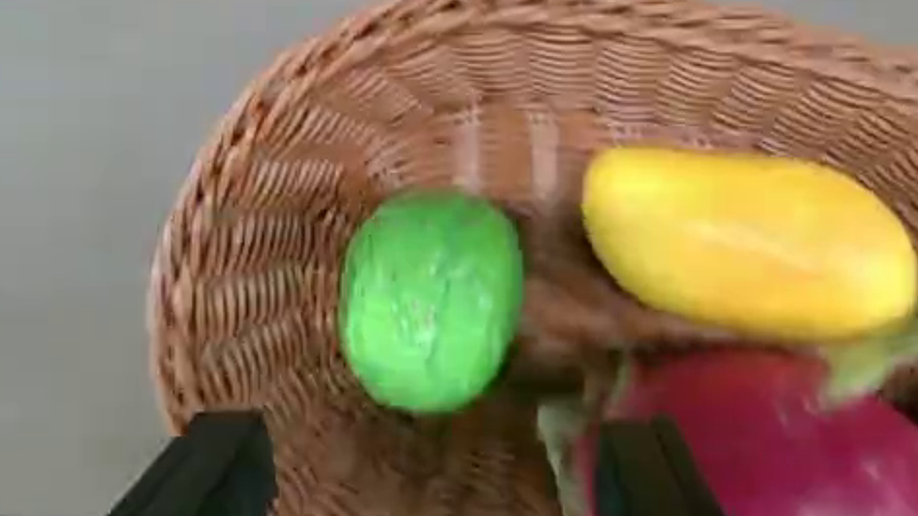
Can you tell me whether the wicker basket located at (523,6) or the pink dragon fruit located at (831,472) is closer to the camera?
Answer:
The closer one is the pink dragon fruit.
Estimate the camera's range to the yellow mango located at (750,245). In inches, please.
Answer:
9.7 inches or so.
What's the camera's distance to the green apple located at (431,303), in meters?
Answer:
0.238 meters from the camera.
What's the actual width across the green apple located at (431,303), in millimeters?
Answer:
Best guess: 60 millimeters.
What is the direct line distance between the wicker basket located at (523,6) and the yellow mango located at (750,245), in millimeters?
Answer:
It's about 108 millimeters.
